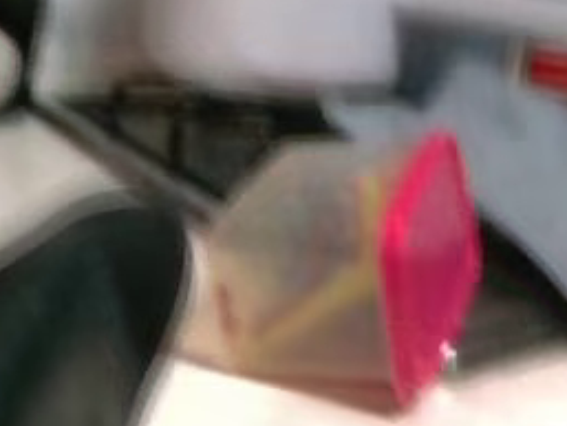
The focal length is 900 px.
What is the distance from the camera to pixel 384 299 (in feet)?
0.90

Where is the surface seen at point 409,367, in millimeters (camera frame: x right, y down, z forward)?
(40, 48, 283)

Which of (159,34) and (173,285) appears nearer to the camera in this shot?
(173,285)

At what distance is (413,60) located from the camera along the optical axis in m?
0.63

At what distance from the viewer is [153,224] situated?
0.10 m

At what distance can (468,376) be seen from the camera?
324 mm

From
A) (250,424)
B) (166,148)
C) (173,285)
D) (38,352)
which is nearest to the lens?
(38,352)

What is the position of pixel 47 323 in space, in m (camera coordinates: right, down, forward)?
(-0.018, 0.008, 0.072)

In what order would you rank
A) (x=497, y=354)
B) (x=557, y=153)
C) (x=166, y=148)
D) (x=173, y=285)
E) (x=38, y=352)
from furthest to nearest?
(x=166, y=148)
(x=557, y=153)
(x=497, y=354)
(x=173, y=285)
(x=38, y=352)

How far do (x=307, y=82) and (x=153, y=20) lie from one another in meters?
0.12

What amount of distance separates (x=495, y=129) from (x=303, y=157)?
21.3 centimetres

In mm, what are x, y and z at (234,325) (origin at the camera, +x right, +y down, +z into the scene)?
(-15, 38, 311)

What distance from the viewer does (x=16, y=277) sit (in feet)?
0.25

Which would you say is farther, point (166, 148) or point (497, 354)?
point (166, 148)

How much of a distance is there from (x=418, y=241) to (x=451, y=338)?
0.06 metres

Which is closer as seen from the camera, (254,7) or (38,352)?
(38,352)

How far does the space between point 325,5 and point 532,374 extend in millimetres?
308

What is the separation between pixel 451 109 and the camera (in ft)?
1.79

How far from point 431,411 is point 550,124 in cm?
25.4

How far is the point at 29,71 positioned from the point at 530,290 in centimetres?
40.2

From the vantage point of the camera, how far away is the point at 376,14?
58.0 centimetres

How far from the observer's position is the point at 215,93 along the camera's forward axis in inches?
24.16

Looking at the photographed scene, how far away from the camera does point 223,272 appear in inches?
12.05
